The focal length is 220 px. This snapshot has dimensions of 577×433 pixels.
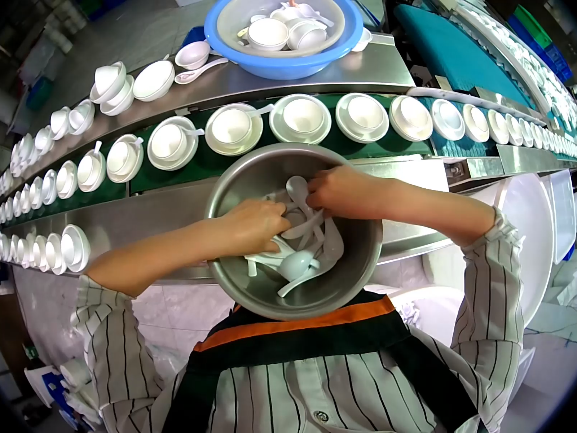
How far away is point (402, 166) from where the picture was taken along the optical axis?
40.8 centimetres

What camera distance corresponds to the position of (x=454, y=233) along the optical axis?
0.752 feet

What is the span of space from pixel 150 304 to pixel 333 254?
1573 millimetres

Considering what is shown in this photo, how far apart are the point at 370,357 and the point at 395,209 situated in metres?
0.166

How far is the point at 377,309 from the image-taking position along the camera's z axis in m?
0.255

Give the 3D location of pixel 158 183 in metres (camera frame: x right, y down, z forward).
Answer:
(-0.301, -0.073, 0.449)

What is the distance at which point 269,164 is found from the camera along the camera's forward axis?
42.2 cm

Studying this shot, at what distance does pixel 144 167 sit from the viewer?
1.477ft

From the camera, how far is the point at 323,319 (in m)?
0.253

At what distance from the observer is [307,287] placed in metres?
0.371

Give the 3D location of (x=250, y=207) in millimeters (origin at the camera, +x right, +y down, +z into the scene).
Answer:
(-49, -12, 286)

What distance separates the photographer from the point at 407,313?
0.988 metres

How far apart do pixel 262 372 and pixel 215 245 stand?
0.487ft

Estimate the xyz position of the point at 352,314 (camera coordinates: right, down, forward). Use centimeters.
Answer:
(8.1, 12.5, 25.4)

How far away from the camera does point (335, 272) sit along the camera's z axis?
13.82 inches
